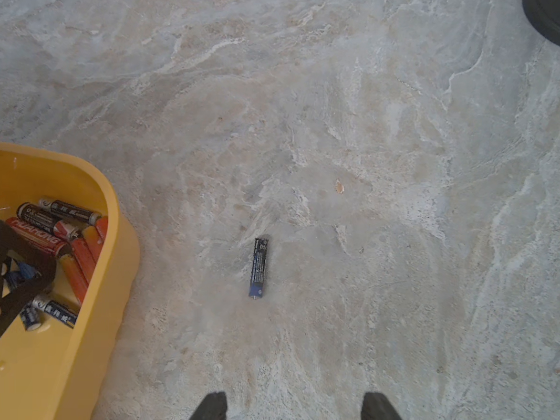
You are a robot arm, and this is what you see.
Estimate the straight-line distance from the gripper tips to the orange-red battery at (67, 260). Report lengths in cm. Don't use digits.
=> twenty-two centimetres
